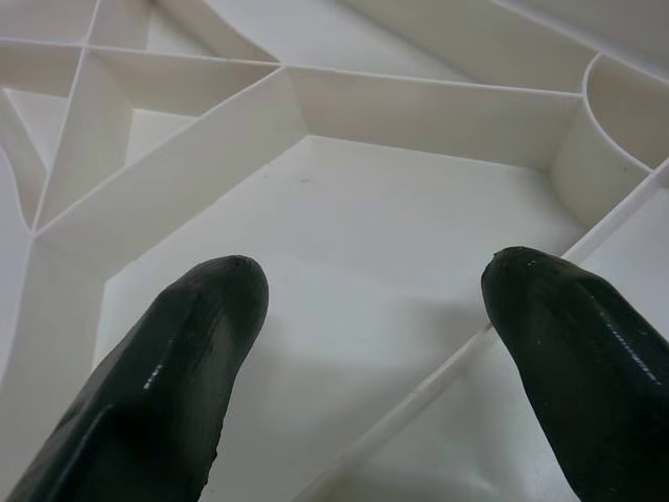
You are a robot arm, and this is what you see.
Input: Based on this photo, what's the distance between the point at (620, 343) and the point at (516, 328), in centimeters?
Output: roughly 2.8 centimeters
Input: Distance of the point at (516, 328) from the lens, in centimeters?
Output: roughly 8.7 centimeters
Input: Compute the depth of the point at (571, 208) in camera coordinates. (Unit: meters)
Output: roughly 0.135 meters
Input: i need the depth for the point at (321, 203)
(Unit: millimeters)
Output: roughly 158 millimeters
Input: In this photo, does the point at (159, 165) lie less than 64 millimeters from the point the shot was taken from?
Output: no
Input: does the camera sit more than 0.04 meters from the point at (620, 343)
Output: yes
